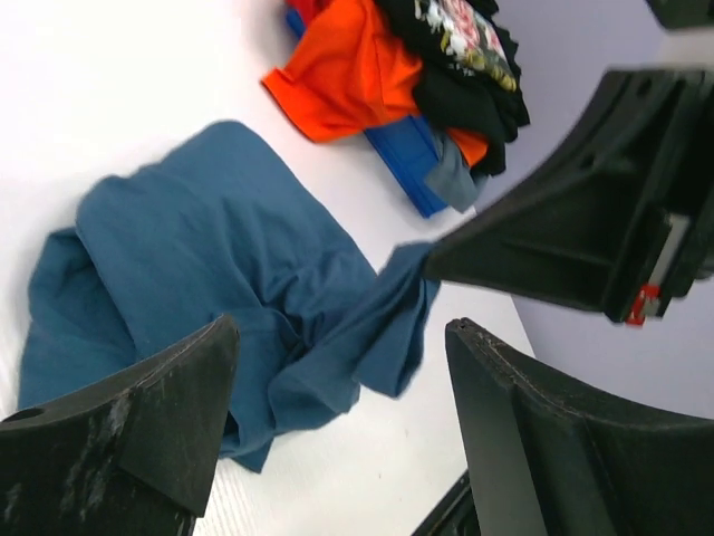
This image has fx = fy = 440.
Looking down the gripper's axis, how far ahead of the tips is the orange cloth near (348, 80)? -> 412 mm
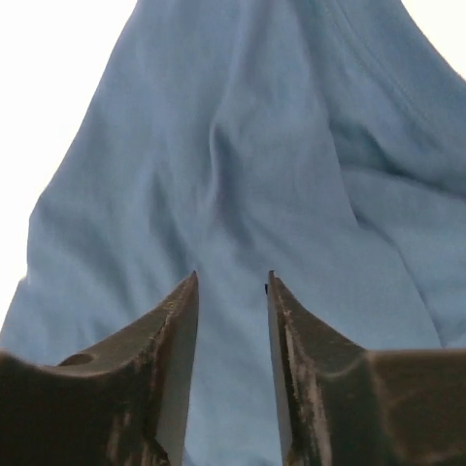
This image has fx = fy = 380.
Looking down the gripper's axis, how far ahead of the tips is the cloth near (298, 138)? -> 73 mm
